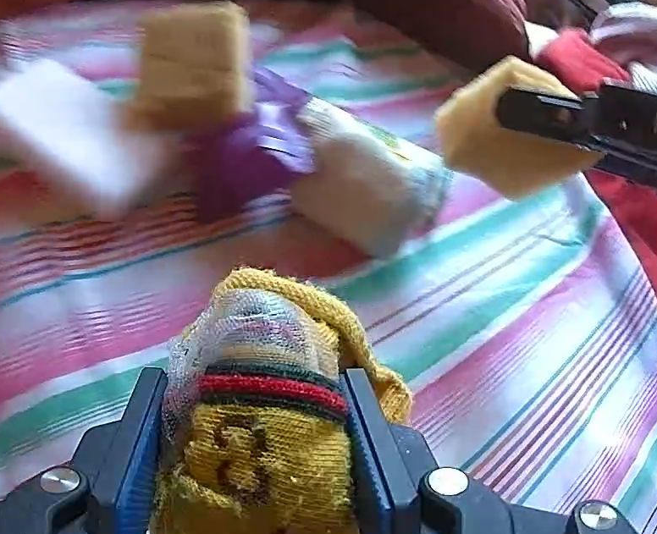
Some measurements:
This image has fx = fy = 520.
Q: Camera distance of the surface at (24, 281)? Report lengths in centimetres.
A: About 18.6 centimetres.
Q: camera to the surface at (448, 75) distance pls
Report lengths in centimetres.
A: About 43.6 centimetres.
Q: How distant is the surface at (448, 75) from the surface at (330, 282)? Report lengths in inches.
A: About 11.0 inches.
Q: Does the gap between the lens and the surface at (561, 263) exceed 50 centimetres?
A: No.
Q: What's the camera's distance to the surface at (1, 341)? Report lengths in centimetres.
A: About 17.2 centimetres.
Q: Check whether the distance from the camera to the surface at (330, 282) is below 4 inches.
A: No.
